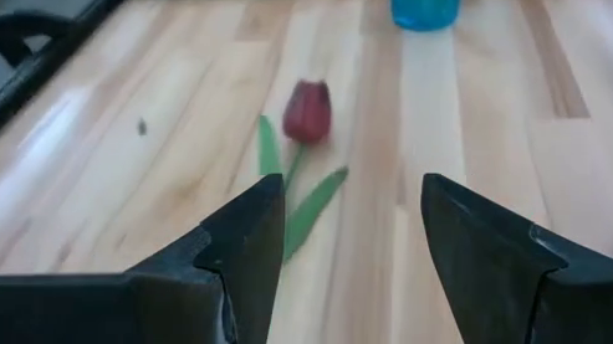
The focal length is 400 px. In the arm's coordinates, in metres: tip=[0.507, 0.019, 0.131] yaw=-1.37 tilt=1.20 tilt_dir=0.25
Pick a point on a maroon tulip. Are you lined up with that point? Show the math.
Maroon tulip: at (310, 111)
Where the gripper would land if lowered vertically: below the picture
Gap right in the picture ≈ -0.026 m
Gap up in the picture ≈ 0.144 m
Picture right, in the arm's axes = (cos(yaw), sin(yaw)) = (cos(-1.37), sin(-1.37)) = (0.199, -0.980)
Picture up, in the arm's axes = (-sin(yaw), cos(yaw)) = (0.980, 0.199)
Move = gap right × picture right + gap up × picture up = -0.026 × (0.199, -0.980) + 0.144 × (0.980, 0.199) = (0.136, 0.054) m
Goal = tip + move = (0.507, 0.019) + (0.136, 0.054) = (0.643, 0.073) m
Length of the move = √(0.136² + 0.054²) = 0.146 m
Lined up (within 0.02 m)? 0.146 ≥ 0.02, so no
